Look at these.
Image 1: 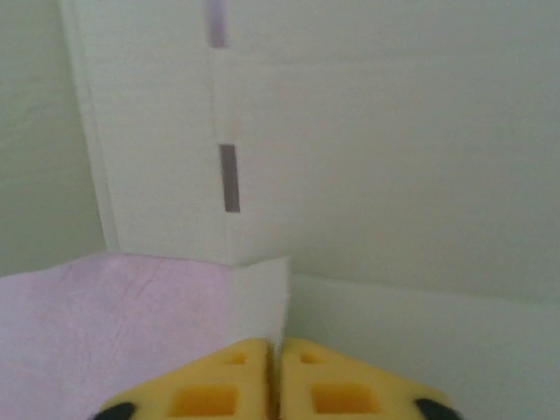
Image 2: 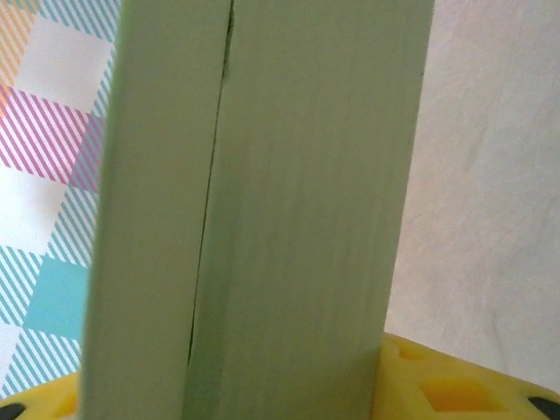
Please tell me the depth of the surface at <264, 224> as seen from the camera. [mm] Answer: 68
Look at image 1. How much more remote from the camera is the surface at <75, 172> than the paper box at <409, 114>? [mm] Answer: 30
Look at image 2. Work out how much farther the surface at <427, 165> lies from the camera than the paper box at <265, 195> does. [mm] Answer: 314
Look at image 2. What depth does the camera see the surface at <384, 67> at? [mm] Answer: 74
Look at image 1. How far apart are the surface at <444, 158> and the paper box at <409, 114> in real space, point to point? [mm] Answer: 14
